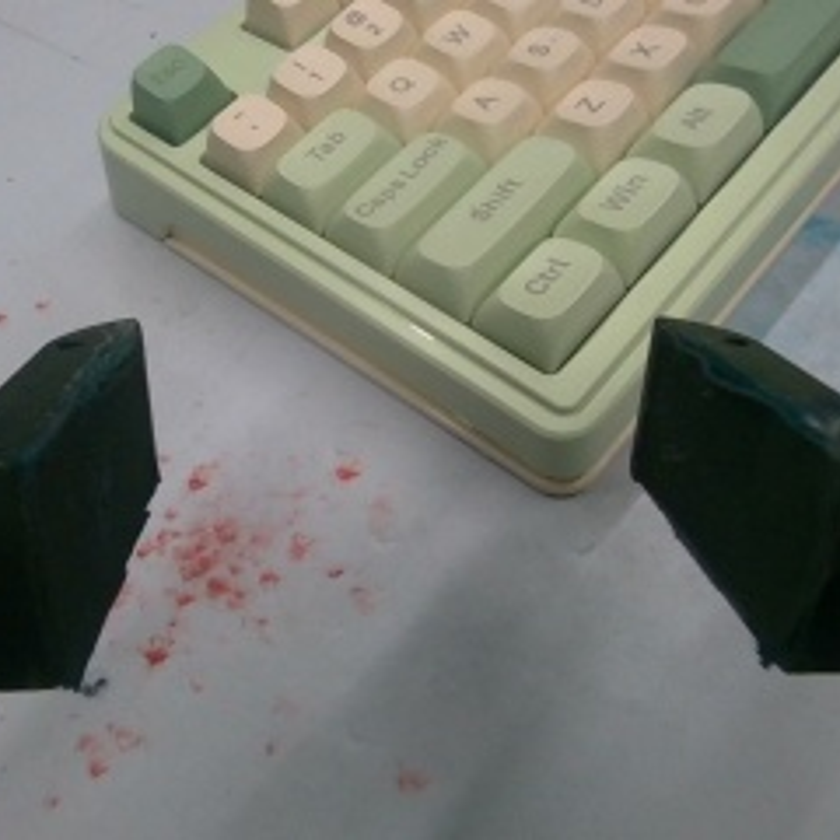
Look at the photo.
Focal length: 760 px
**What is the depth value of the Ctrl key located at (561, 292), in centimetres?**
13.0 cm

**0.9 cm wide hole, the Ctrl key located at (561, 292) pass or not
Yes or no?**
no

